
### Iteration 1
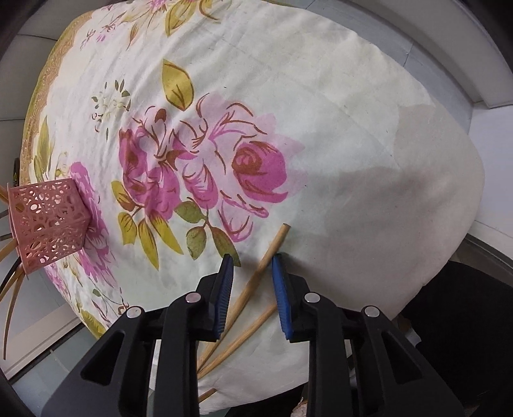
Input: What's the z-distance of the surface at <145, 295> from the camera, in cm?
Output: 16.7 centimeters.
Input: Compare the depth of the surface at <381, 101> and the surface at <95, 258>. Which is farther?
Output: The surface at <95, 258>.

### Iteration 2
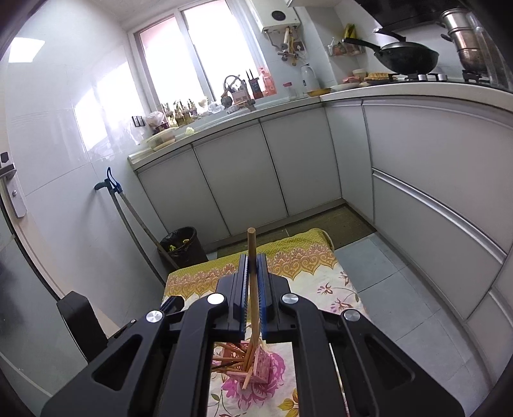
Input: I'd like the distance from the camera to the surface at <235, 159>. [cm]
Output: 109.7 centimeters.
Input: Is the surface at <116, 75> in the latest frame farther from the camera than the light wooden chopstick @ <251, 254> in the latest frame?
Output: Yes.
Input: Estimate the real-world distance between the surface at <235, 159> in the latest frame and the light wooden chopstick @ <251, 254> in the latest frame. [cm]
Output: 103.4 centimeters.

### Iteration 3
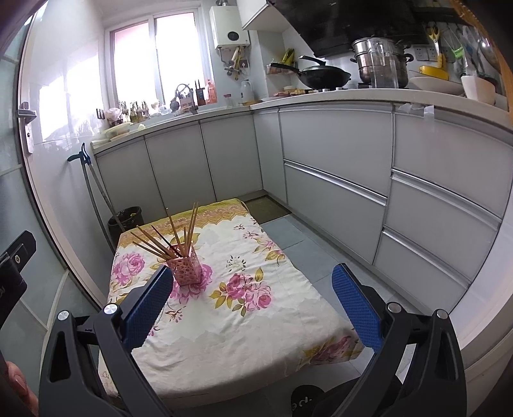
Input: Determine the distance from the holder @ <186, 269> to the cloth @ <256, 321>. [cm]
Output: 22.9 centimeters.
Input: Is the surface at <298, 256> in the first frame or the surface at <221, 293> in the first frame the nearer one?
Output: The surface at <221, 293> in the first frame.
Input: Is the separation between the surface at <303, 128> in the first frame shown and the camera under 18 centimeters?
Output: Yes.
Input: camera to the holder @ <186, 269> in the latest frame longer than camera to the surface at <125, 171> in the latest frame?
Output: No.
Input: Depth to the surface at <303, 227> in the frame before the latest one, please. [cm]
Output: 127.7 centimeters.
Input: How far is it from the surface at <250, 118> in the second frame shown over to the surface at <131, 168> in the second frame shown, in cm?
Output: 76.3 centimeters.
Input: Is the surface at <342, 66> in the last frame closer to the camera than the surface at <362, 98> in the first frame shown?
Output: No.
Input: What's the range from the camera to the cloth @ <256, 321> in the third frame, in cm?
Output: 39.1 centimeters.
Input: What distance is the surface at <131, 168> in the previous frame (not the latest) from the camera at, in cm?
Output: 102.2 centimeters.
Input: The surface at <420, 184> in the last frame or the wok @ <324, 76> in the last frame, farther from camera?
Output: The wok @ <324, 76> in the last frame.
